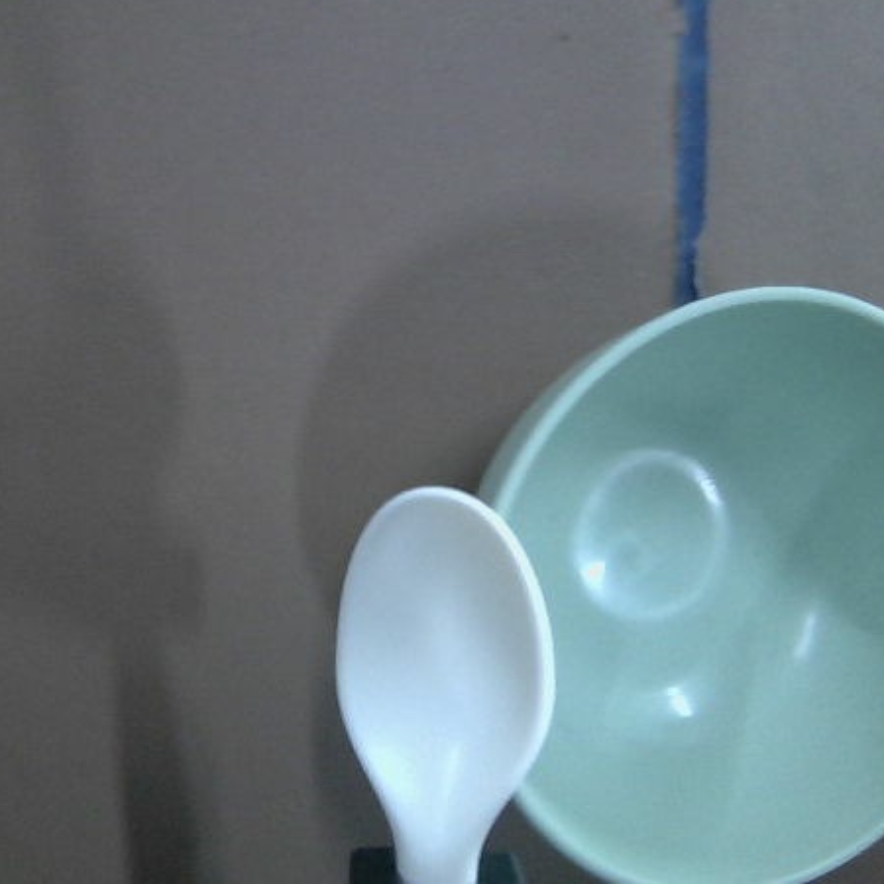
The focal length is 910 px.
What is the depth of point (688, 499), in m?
0.24
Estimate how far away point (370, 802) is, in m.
0.24
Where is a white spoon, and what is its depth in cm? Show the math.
Pixel: (444, 639)
Edge pixels: (336, 685), (552, 685)
Size in pixels = 552 - 336 = 216 px
Real size ≈ 3.6 cm
Depth = focal length · real size / size in pixels = 910 · 3.6 / 216 = 15.2 cm
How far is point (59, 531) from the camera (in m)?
0.22
